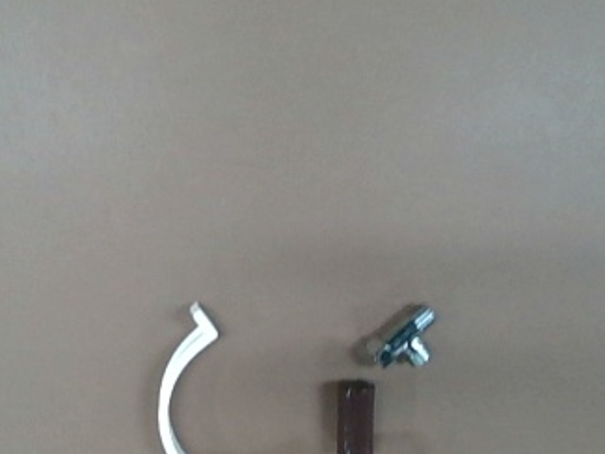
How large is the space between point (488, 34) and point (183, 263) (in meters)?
0.29

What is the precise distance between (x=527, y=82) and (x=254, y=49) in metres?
0.22

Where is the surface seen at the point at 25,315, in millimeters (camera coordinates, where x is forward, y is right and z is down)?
(542, -217, 69)

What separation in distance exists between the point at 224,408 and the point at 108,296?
13.0 centimetres

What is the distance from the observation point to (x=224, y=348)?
571mm

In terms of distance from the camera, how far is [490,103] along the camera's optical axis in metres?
0.59

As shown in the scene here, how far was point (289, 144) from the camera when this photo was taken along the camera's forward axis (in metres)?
0.57

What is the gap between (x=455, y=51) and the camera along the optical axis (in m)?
0.58

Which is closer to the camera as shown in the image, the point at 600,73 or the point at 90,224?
the point at 90,224

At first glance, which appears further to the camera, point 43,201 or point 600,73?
point 600,73

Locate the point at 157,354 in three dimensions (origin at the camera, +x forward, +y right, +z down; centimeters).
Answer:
(56.2, -11.6, 10.2)

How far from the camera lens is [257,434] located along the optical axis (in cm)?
58.2

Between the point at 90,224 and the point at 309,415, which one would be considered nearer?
the point at 90,224

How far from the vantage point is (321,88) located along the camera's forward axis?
567mm

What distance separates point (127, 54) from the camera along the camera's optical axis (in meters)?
0.54

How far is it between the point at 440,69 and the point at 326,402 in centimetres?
27.8

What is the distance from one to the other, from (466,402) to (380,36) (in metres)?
0.30

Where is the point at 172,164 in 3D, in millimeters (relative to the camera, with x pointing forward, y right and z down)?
(552, -100, -47)

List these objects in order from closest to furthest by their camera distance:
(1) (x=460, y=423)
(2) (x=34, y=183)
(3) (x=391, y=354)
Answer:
1. (2) (x=34, y=183)
2. (3) (x=391, y=354)
3. (1) (x=460, y=423)

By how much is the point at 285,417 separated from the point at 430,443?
12.7 cm

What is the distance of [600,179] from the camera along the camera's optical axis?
0.61m

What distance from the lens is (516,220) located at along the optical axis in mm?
604

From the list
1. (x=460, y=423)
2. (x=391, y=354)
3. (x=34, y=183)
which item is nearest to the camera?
(x=34, y=183)
